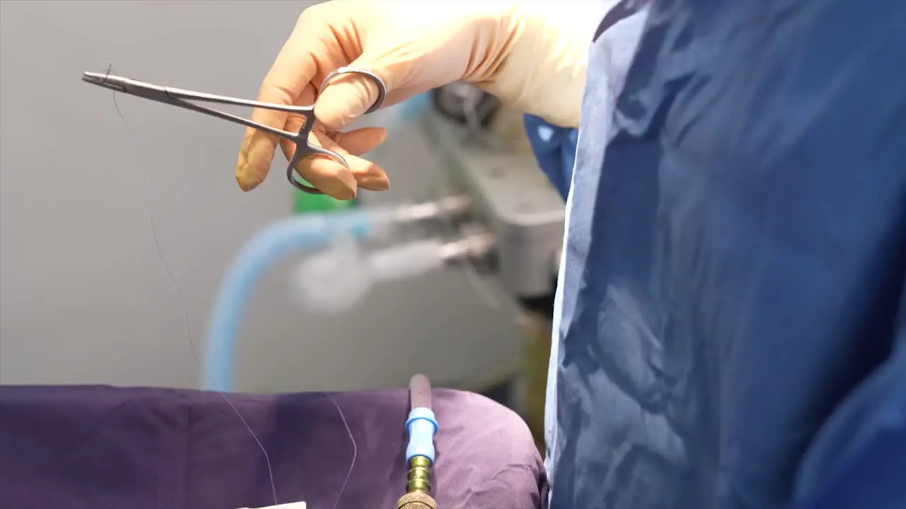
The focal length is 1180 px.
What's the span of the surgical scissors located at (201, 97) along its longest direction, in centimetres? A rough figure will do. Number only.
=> 15
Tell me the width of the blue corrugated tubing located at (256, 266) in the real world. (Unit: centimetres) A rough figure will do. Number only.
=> 2
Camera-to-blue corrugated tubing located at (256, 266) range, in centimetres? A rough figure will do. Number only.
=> 83
